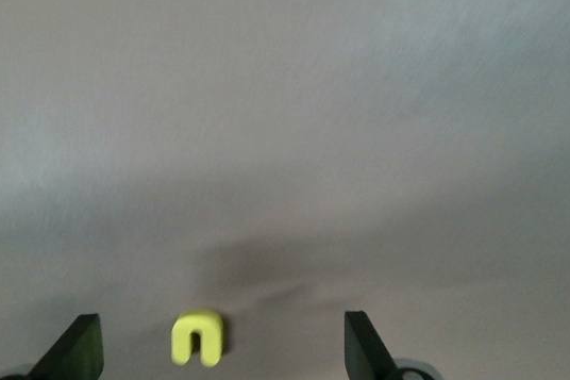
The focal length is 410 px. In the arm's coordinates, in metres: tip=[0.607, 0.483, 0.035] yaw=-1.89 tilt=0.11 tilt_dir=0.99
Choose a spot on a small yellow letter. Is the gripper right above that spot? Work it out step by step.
Small yellow letter: at (204, 321)
Where the gripper would land: (236, 286)
Error right in the image ≈ -0.015 m
Error up in the image ≈ -0.015 m
Image right, in the arm's axes = (cos(yaw), sin(yaw)) = (cos(-1.89), sin(-1.89)) = (-0.314, -0.949)
Image up, in the arm's axes = (-sin(yaw), cos(yaw)) = (0.949, -0.314)
Move = error right * image right + error up * image up = -0.015 * (-0.314, -0.949) + (-0.015) * (0.949, -0.314) = (-0.010, 0.019) m
New position = tip + move = (0.607, 0.483) + (-0.010, 0.019) = (0.597, 0.502) m
Distance to move = sqrt((-0.010)^2 + 0.019^2) = 0.021 m
Lined up (within 0.02 m)? 0.021 >= 0.02, so no
